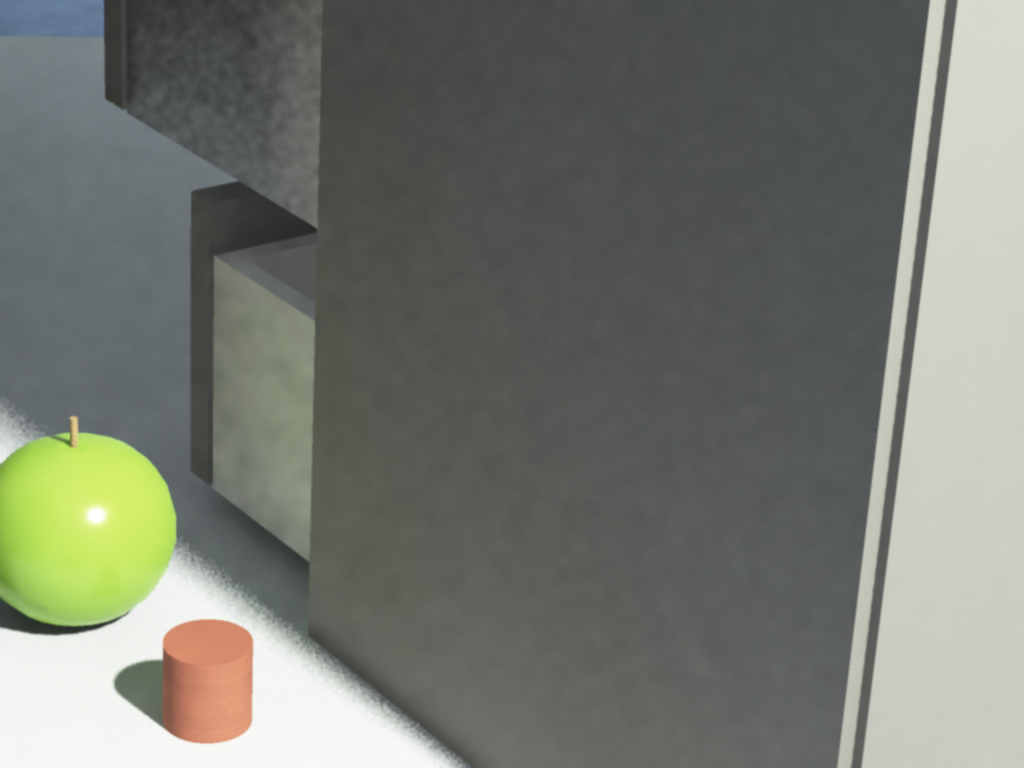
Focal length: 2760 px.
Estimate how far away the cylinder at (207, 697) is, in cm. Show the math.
Actual span ≈ 3.8 cm
Edges: (207, 619), (207, 743)
Span in pixels = 743 − 619 = 124 px
Distance = focal length × actual span / span in pixels = 2760 × 3.8 / 124 = 84.6 cm
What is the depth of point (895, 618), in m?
0.679
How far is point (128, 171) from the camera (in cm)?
126.8
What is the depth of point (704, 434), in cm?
70.7
